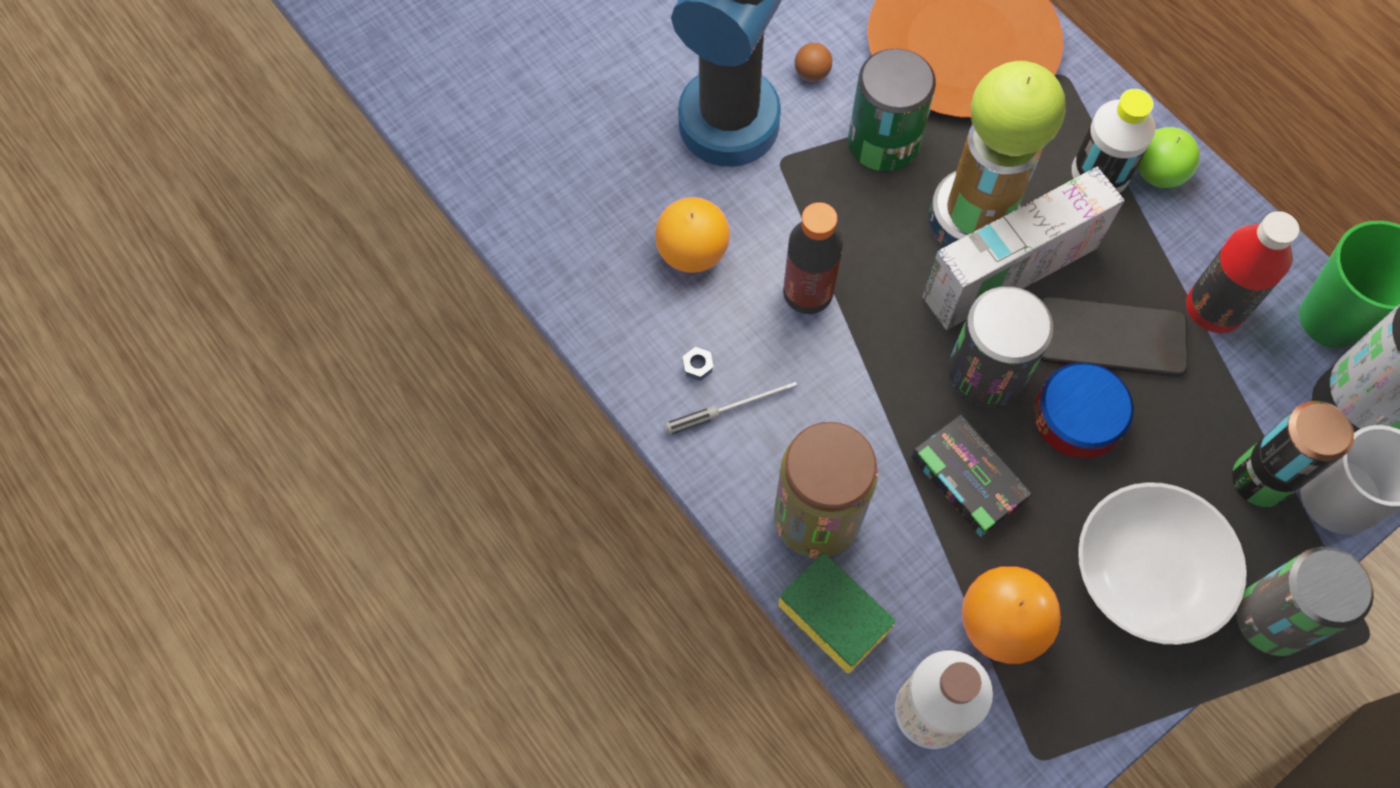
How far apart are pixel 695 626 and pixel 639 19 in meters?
0.83

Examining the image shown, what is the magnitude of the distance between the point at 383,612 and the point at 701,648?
44.7 centimetres

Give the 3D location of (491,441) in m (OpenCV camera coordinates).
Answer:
(-0.307, 0.070, 1.905)

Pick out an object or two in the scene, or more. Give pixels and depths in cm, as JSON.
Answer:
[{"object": "sponge", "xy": [836, 612], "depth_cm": 110.8}, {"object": "phone", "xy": [1117, 336], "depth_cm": 123.5}]

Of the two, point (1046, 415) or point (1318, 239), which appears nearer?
point (1046, 415)

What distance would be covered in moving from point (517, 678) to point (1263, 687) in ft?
3.33

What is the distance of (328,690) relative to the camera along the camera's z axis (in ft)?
5.80

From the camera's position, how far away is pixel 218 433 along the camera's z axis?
1.91 meters

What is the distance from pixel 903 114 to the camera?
4.003ft

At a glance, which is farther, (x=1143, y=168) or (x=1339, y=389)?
(x=1143, y=168)

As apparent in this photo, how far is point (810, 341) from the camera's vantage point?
1245 mm

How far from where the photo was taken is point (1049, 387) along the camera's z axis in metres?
1.19

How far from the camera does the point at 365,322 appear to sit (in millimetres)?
1980

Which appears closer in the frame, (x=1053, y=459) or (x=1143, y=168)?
(x=1053, y=459)

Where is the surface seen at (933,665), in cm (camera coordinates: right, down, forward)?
(18.3, 21.3, 101.4)

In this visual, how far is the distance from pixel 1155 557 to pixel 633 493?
0.88m

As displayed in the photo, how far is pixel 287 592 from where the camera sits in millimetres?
1820

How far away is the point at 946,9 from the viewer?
1388 millimetres
